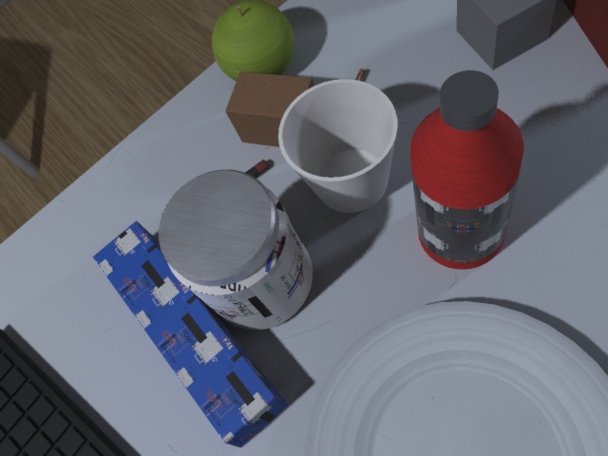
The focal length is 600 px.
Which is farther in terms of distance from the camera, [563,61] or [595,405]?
[563,61]

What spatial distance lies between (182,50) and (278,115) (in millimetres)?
1150

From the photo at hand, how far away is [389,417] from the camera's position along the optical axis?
0.42 m

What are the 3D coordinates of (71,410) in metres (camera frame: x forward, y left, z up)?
(0.463, 0.179, -0.141)

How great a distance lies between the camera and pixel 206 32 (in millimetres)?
1554

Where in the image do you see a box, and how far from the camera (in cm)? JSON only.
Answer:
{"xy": [190, 338], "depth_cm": 44.2}

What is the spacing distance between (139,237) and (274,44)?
0.663 feet

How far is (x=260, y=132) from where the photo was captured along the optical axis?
0.52 metres

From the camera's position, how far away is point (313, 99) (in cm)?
46.7

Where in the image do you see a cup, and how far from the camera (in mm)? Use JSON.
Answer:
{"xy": [341, 142], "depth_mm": 512}

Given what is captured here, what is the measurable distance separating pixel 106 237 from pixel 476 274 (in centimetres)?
31.9

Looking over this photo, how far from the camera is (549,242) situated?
45.4 centimetres

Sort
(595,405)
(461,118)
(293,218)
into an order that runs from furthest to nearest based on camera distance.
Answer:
(293,218) → (595,405) → (461,118)

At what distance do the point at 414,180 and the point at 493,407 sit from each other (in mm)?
166

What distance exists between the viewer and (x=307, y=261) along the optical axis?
46.0cm

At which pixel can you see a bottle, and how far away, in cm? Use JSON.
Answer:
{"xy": [465, 172], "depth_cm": 34.2}

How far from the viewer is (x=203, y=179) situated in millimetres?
406

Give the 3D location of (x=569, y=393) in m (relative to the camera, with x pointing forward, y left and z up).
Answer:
(0.397, -0.175, -0.109)

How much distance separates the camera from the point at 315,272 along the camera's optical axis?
1.586 feet

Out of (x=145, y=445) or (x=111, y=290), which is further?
(x=111, y=290)
